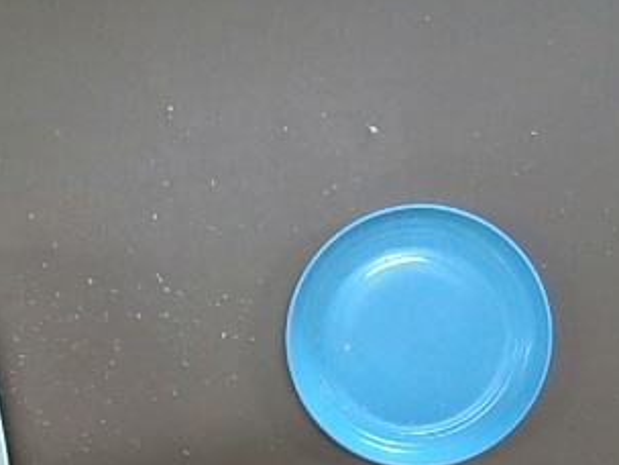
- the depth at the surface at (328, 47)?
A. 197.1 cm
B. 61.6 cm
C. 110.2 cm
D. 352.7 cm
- B. 61.6 cm
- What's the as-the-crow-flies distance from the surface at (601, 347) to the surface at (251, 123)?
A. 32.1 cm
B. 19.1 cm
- A. 32.1 cm
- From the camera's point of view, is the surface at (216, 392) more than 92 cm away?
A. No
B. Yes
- A. No
